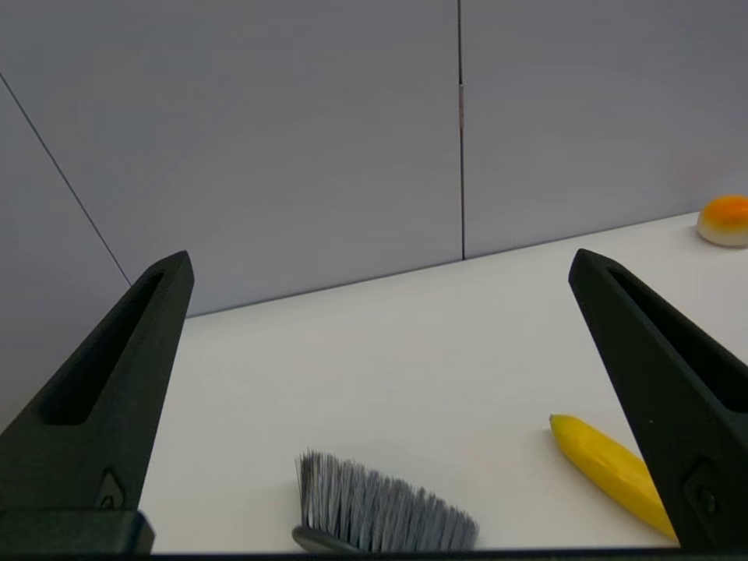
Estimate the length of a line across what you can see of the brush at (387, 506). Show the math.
True size ≈ 12.7 cm
Endpoints: (300, 501), (464, 512)
Size in the image = √((464 - 300)² + (512 - 501)²) = 164 px
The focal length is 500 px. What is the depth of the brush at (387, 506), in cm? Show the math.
Depth = focal length × true size / size in the image = 500 × 12.7 / 164 = 38.7 cm
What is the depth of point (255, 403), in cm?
52.7
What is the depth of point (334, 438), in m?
0.482
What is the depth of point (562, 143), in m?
0.546
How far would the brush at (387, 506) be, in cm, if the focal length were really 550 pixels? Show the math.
Depth = focal length × true size / size in the image = 550 × 12.7 / 164 = 42.6 cm
